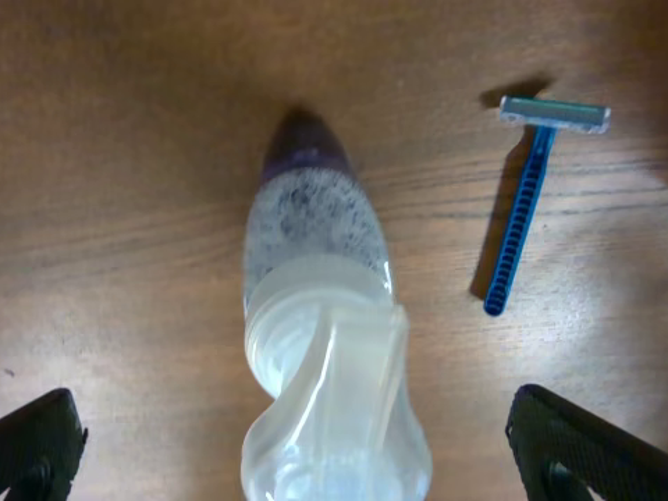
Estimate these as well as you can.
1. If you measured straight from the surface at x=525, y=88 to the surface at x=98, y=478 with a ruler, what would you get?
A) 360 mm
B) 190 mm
A
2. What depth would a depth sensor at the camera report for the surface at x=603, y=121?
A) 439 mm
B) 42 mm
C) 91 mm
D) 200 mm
D
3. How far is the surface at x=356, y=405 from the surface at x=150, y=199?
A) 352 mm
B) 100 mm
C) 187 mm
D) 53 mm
C
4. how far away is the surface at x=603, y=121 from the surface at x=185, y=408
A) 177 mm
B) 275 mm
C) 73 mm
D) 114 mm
B
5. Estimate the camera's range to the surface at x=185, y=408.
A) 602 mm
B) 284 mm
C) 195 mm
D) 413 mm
B
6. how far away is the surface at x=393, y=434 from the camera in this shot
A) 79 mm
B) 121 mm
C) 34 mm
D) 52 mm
A
